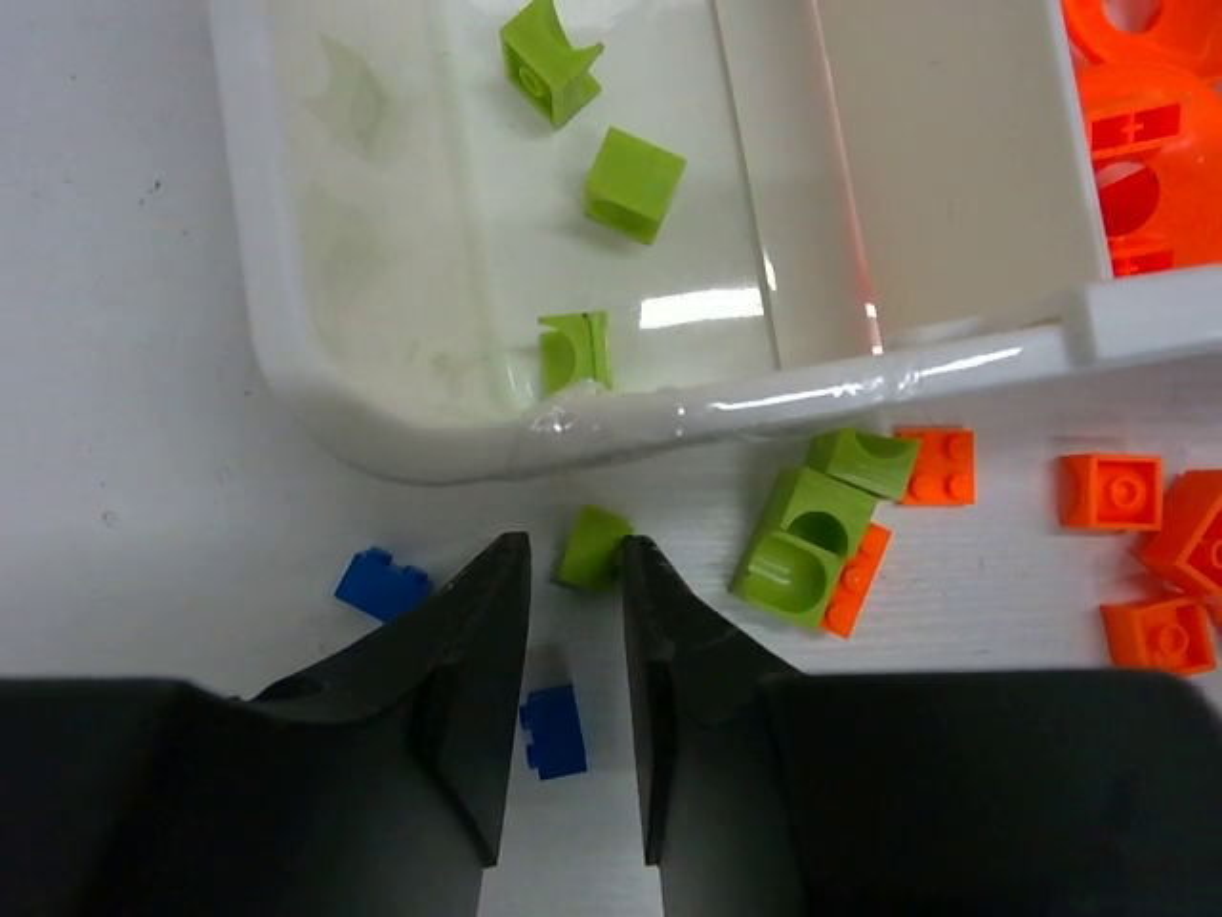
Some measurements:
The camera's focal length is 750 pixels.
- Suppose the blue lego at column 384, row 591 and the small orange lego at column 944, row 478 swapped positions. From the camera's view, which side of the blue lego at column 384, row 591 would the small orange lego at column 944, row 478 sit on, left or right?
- Left
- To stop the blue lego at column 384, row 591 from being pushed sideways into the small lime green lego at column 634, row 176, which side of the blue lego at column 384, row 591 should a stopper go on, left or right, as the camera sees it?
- Right
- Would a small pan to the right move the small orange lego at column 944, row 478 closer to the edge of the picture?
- No
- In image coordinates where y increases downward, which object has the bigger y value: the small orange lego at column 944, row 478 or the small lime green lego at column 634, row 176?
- The small orange lego
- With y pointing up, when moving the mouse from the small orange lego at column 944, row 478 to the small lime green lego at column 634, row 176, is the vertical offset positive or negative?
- Positive
